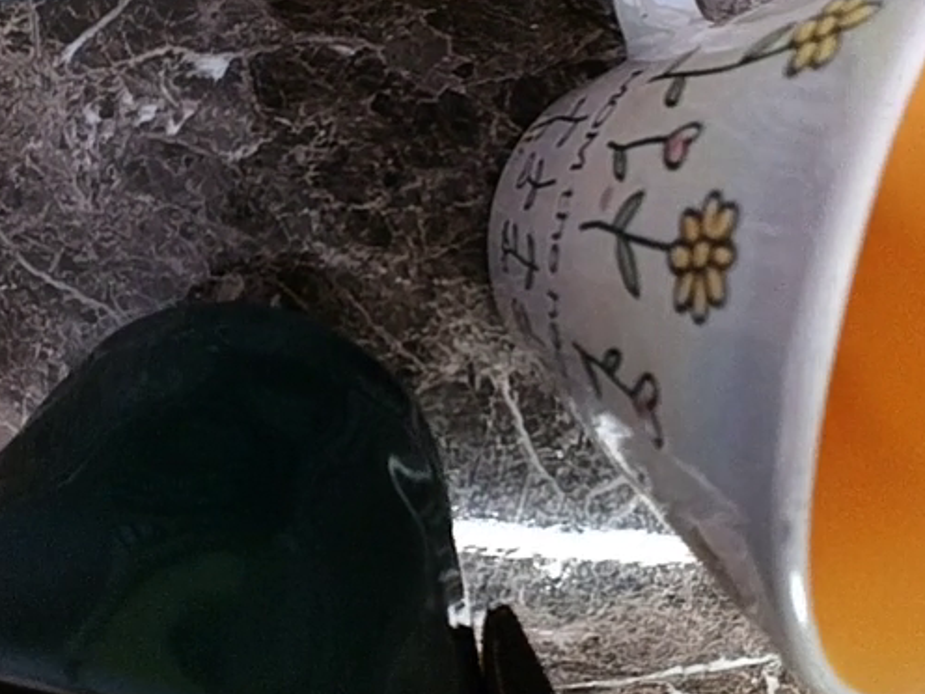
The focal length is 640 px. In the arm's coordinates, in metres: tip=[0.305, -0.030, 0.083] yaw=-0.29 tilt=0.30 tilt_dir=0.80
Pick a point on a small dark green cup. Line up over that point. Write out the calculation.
Small dark green cup: pixel (206, 549)
Where the gripper would land: (419, 464)
Error right in the image ≈ -0.029 m
Error up in the image ≈ 0.035 m (as if seen from straight overhead; perspective puts the point's pixel below the landing spot)
Image right, in the arm's axes = (cos(yaw), sin(yaw)) = (cos(-0.29), sin(-0.29)) = (0.958, -0.286)
Image up, in the arm's axes = (-sin(yaw), cos(yaw)) = (0.286, 0.958)
Move = error right × image right + error up × image up = -0.029 × (0.958, -0.286) + 0.035 × (0.286, 0.958) = (-0.018, 0.042) m
Goal = tip + move = (0.305, -0.030) + (-0.018, 0.042) = (0.287, 0.012) m
Distance to move = √((-0.018)² + 0.042²) = 0.046 m
Lined up to begin with (within 0.02 m)? 0.046 ≥ 0.02, so no
